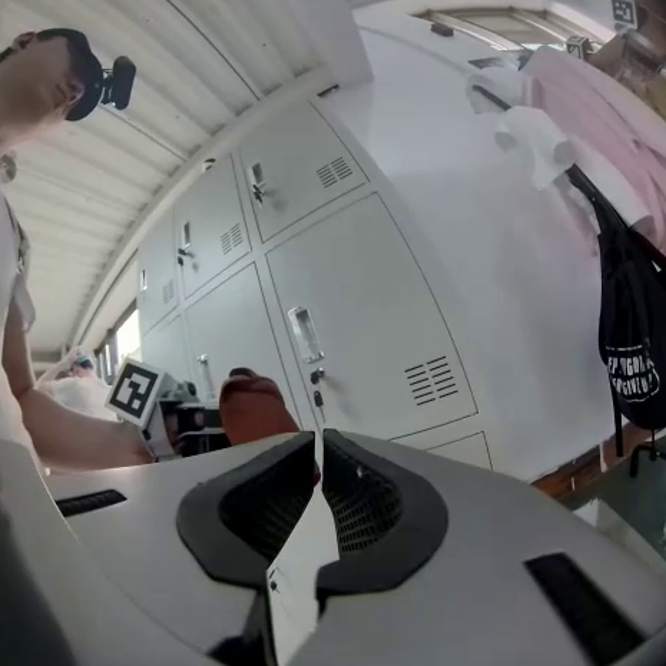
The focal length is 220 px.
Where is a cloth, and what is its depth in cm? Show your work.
Pixel: (254, 406)
Edges: (219, 410), (281, 396)
Apparent span = √((281 - 219)² + (410 - 396)²) = 64 px
Actual span ≈ 6.5 cm
Distance from the camera = focal length · actual span / apparent span = 220 · 6.5 / 64 = 22.3 cm
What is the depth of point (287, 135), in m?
0.481
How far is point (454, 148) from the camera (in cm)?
65.2
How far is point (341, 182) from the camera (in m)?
0.399
